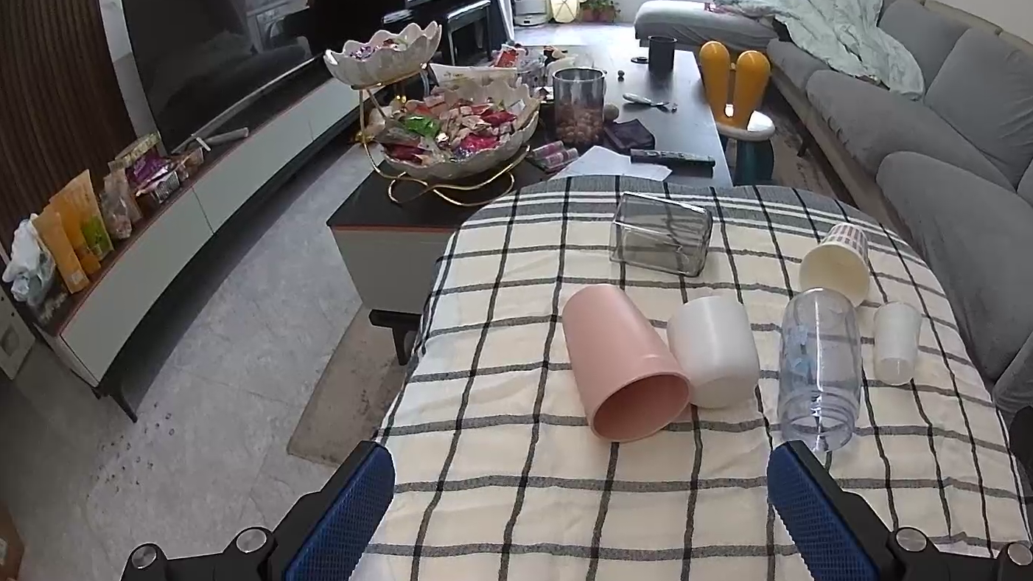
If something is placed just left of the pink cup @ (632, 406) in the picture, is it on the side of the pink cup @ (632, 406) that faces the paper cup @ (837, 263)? no
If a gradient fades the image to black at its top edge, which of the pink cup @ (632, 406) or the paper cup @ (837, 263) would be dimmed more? the paper cup
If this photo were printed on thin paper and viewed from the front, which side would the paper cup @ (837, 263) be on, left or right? right
